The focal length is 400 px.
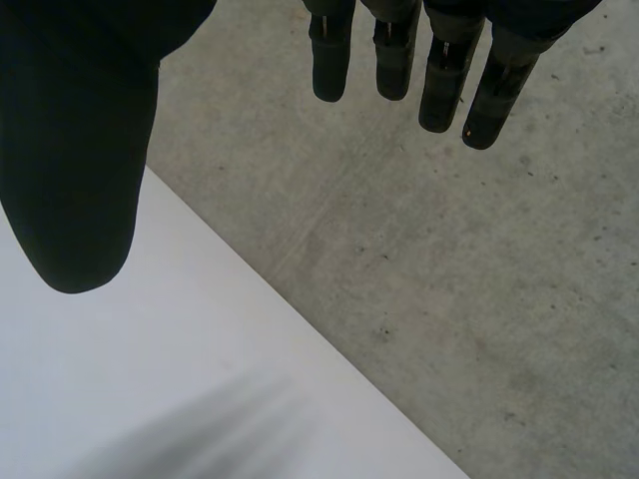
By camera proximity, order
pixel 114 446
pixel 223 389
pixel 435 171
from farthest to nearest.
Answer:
pixel 435 171 > pixel 223 389 > pixel 114 446

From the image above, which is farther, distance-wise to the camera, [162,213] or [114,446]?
[162,213]

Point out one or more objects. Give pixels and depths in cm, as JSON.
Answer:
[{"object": "concrete wall", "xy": [449, 300], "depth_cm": 58.1}]

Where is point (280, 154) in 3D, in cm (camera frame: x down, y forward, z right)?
(-14.5, 69.6, -6.3)

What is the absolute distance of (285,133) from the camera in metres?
0.694

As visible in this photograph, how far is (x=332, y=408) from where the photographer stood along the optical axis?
486mm

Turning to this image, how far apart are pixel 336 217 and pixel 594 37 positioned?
436 millimetres

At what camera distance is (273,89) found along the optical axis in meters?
0.707

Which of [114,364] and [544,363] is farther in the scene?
[544,363]

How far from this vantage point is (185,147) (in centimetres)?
77.5

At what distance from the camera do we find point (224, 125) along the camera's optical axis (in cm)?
74.3

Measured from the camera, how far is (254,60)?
725 mm

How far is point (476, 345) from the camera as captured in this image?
1.856 ft

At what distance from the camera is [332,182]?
658 mm

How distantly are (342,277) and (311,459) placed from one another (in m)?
0.304

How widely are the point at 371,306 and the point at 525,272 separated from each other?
22.7 centimetres

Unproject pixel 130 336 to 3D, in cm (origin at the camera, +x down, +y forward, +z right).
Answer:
(9.5, 36.9, -17.5)

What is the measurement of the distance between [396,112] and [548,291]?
345mm
